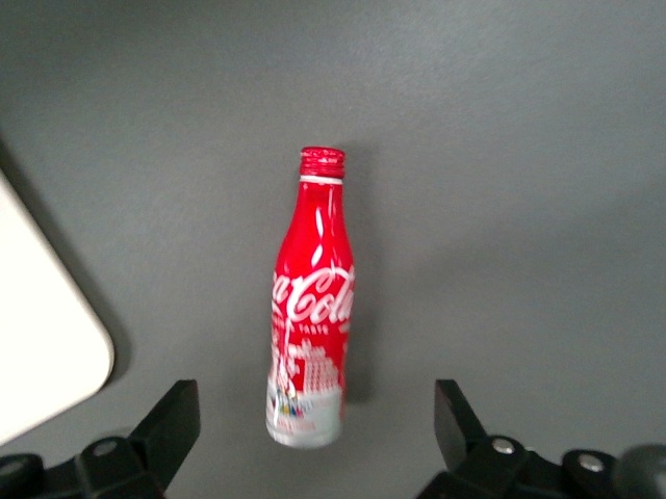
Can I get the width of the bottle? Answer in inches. 1.9in
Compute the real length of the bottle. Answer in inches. 7.3in
